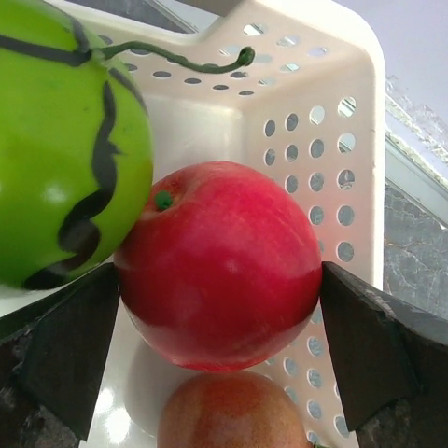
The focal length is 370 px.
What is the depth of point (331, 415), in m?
0.16
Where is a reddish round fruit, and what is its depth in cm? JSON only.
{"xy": [239, 410], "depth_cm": 14.7}
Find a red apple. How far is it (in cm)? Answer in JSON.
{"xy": [218, 261], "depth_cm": 10.7}
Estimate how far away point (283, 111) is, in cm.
17.9
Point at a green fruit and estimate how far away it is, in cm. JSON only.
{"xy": [35, 153], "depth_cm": 7.4}
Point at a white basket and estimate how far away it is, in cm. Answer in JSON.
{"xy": [320, 58], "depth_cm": 14.5}
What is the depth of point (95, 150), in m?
0.08
